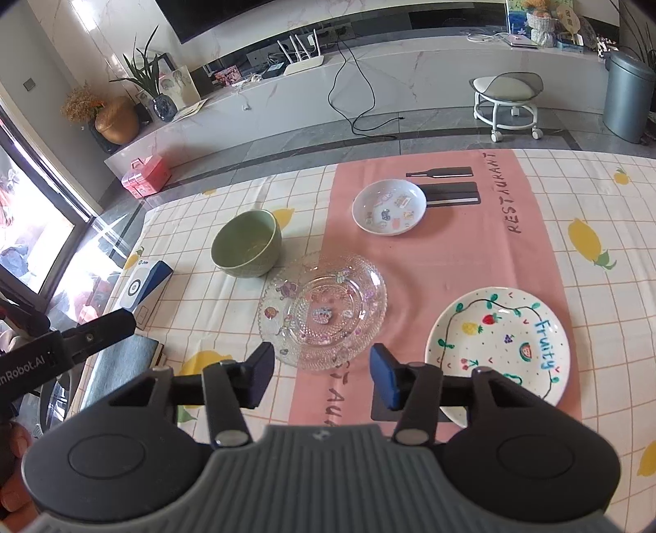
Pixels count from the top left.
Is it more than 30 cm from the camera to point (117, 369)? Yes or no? yes
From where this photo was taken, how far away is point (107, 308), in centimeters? It's about 47.8 cm away.
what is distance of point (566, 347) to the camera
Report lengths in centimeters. The camera is 21.0 cm from point (566, 347).
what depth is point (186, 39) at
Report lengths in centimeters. It's 109.5 cm away.
